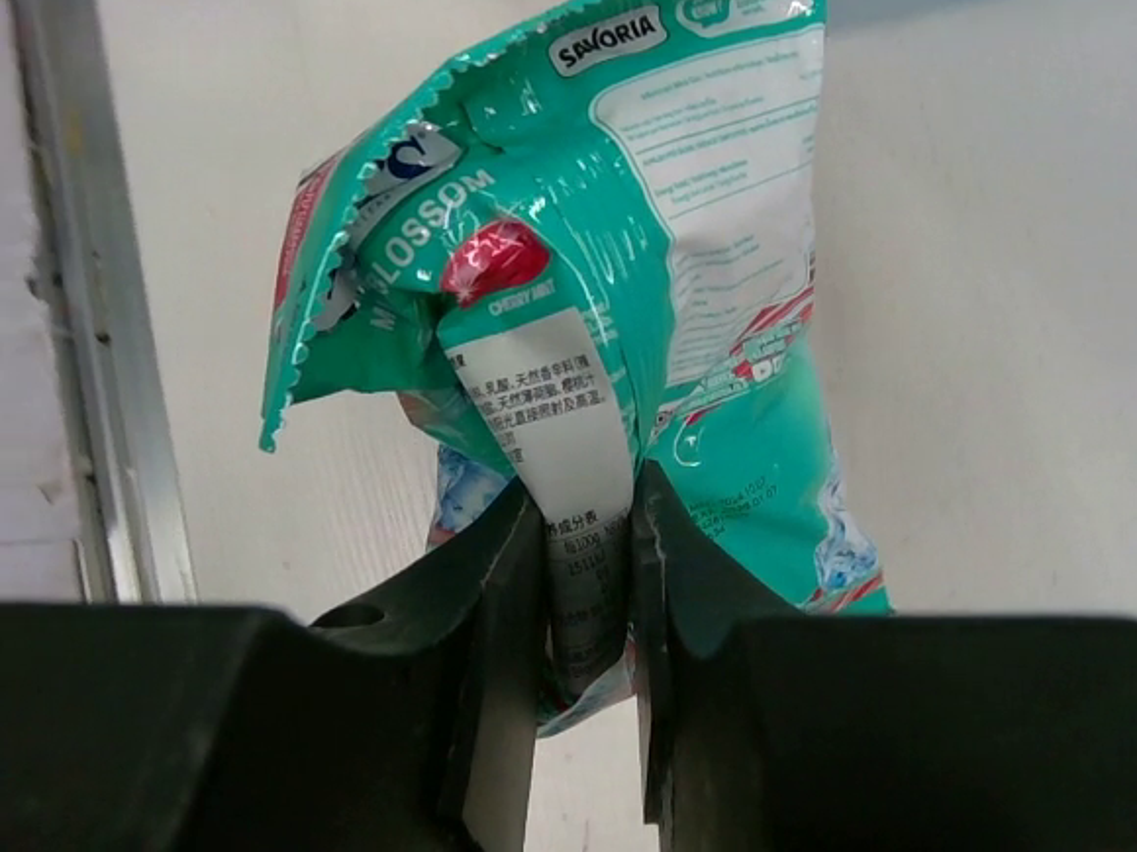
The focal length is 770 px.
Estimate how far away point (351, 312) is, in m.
0.107
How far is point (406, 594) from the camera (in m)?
0.082
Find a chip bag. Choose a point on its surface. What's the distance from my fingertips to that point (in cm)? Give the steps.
Where the fingertips would meet: pixel (595, 479), depth ≈ 14.9 cm
Chip bag: pixel (559, 253), depth ≈ 10.7 cm
Ahead = object depth − fingertip depth = 10.7 − 14.9 = -4.2 cm
Right of the fingertips ≈ -0.3 cm
Down from the fingertips ≈ -3.6 cm
Total distance = √(ahead² + right² + down²) = √((-4.2)² + (-0.3)² + (-3.6)²) = 5.5 cm
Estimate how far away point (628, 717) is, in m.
0.330
